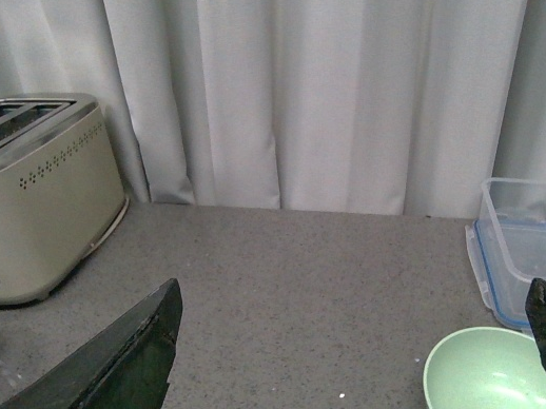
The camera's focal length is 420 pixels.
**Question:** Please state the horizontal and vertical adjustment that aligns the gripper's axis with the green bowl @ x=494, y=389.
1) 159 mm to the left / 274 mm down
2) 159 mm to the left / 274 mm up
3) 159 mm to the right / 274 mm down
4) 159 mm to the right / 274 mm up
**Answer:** 3) 159 mm to the right / 274 mm down

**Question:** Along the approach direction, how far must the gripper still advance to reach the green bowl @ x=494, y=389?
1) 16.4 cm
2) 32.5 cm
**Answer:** 1) 16.4 cm

